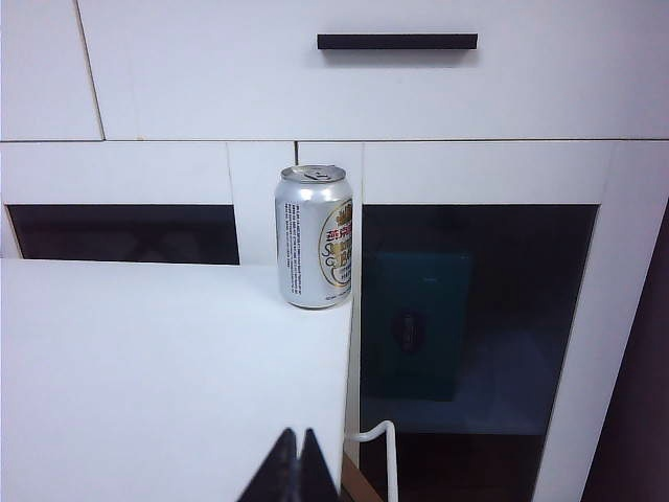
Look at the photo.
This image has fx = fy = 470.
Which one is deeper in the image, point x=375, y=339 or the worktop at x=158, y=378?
point x=375, y=339
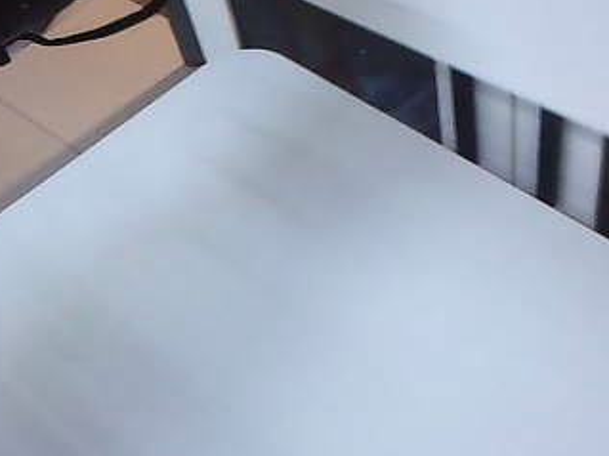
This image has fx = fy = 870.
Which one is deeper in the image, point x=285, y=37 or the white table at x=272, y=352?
point x=285, y=37
